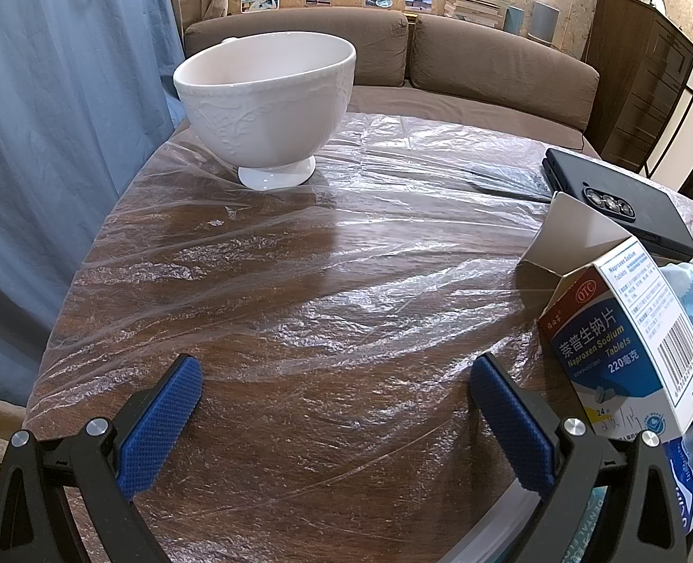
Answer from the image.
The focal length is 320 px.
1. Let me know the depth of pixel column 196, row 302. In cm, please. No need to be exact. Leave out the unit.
13
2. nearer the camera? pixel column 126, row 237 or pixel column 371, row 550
pixel column 371, row 550
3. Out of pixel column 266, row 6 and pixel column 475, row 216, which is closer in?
pixel column 475, row 216
